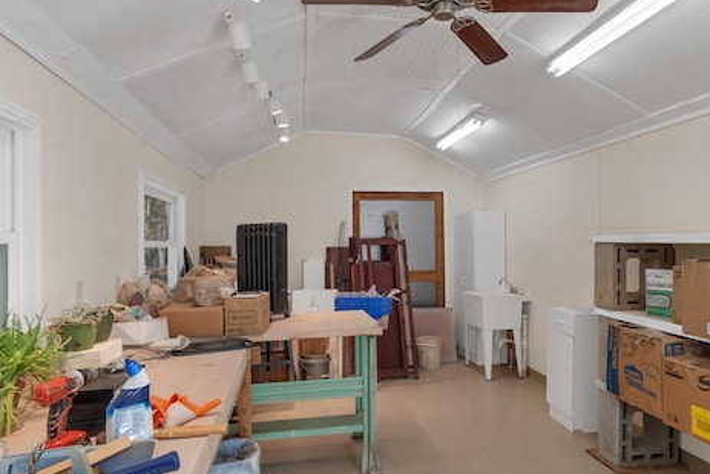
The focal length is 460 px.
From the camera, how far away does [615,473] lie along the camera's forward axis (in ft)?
9.25

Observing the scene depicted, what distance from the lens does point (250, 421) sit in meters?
2.78

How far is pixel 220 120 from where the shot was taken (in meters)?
3.97

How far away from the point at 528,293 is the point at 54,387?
15.1 ft

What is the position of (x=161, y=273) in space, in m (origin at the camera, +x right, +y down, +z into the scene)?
(-1.77, 0.35, 4.22)

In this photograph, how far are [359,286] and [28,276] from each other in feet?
12.0

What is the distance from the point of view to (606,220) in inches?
146

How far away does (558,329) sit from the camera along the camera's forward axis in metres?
3.63

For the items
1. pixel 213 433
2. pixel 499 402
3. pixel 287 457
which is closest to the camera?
pixel 213 433

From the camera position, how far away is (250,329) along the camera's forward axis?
269cm

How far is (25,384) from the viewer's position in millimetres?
1409

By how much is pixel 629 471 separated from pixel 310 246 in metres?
3.97

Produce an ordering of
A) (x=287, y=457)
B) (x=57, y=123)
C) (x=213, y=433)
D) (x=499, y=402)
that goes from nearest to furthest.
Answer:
(x=213, y=433) < (x=57, y=123) < (x=287, y=457) < (x=499, y=402)

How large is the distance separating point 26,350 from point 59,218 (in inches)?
34.5

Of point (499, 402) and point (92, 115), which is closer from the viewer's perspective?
point (92, 115)

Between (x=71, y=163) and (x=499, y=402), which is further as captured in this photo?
(x=499, y=402)

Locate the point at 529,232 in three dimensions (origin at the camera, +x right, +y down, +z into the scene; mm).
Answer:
(1907, -43, 4915)

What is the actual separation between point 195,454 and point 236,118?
3420mm

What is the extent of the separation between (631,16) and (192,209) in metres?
4.14

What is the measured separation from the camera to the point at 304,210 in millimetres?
5739

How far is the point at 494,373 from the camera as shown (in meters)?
4.99

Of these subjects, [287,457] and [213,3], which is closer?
[213,3]

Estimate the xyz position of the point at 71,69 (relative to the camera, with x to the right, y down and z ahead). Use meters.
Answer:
(-1.32, -0.77, 2.20)
